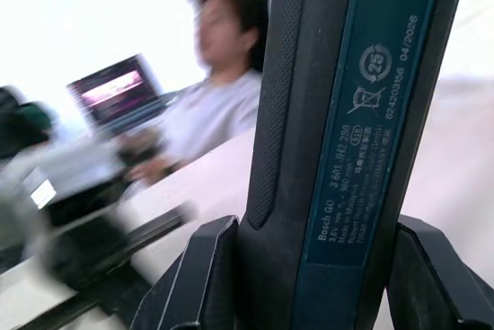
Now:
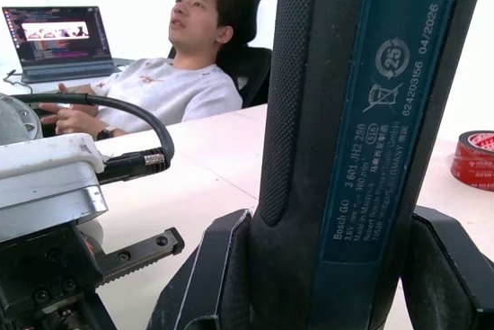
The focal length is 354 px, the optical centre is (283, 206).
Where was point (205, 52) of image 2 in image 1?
[235, 63]
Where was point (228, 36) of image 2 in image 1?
[251, 40]
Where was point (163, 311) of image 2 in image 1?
on the gripper
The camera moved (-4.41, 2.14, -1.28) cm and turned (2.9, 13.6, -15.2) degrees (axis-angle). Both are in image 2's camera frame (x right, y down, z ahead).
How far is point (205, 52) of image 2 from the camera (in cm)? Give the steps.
Match in image 1: (235, 63)
Lens distortion: small
With the camera's turn undone = (235, 63) rotated by (-2.9, -13.6, 15.2) degrees = (187, 58)
Shift in x = 187 - 205 = -18 px
Pixels from centre = 187 - 283 = -96 px
Depth = (focal length · move right - pixels from centre · move ahead) / shift = (354 · (-4.41) - (-96) · (-1.28)) / (-18) = (-1561.14 - 122.88) / (-18) = -1684.02 / (-18) = 93.6 cm
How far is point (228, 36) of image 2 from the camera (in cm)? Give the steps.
Match in image 1: (251, 40)
Lens distortion: small
With the camera's turn undone = (251, 40) rotated by (-2.9, -13.6, 15.2) degrees = (210, 42)
Shift in x = 210 - 228 = -18 px
Pixels from centre = 210 - 283 = -73 px
Depth = (focal length · move right - pixels from centre · move ahead) / shift = (354 · (-4.41) - (-73) · (-1.28)) / (-18) = (-1561.14 - 93.44) / (-18) = -1654.58 / (-18) = 91.9 cm
